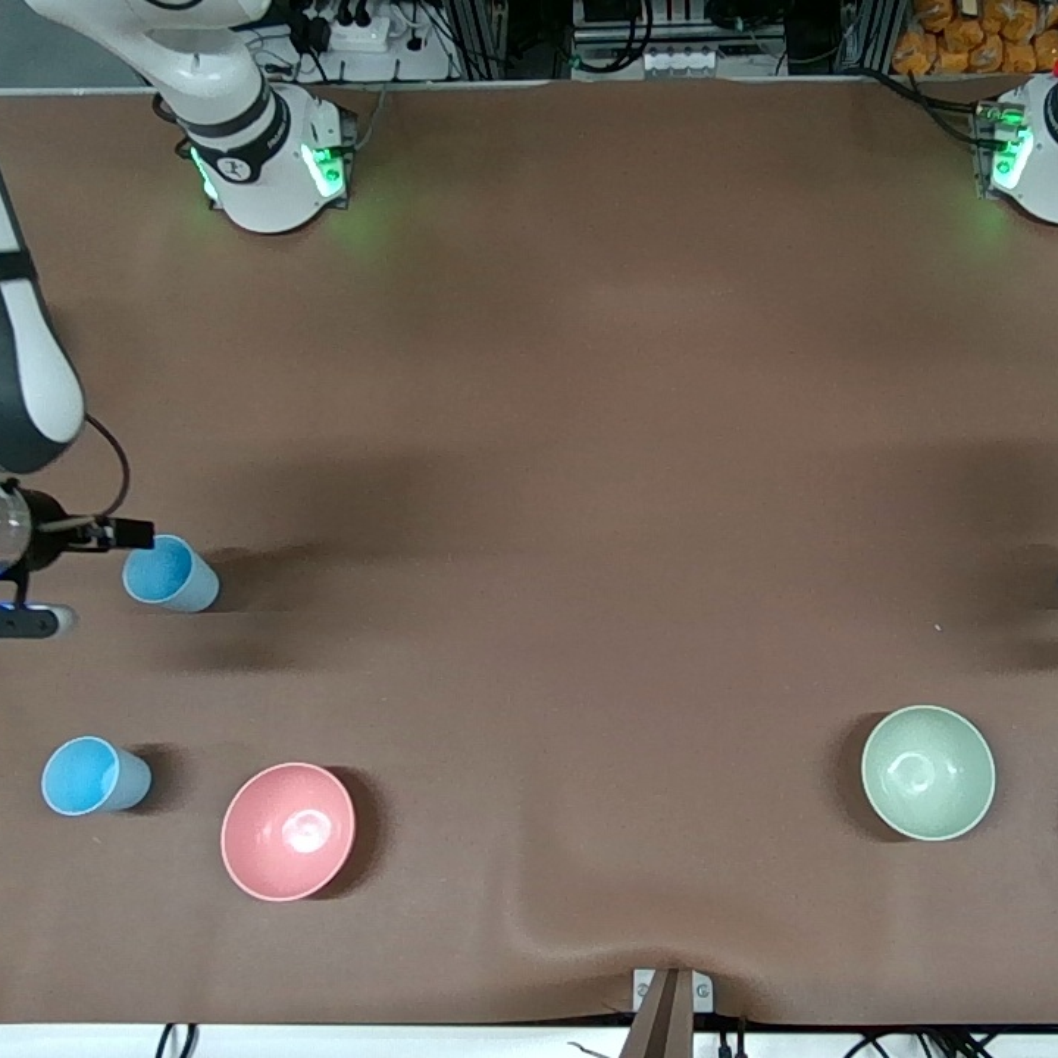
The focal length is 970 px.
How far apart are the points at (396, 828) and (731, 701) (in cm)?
37.9
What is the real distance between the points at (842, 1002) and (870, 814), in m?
0.18
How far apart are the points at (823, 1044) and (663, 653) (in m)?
0.42
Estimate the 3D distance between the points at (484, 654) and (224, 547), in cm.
34.0
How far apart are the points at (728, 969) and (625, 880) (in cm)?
13.2
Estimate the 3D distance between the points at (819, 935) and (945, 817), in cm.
17.5
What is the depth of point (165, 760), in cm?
104.8
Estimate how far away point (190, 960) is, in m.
0.98
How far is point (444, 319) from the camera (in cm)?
122.7
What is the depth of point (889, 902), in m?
0.98
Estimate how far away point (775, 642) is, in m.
1.07
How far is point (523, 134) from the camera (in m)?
1.32
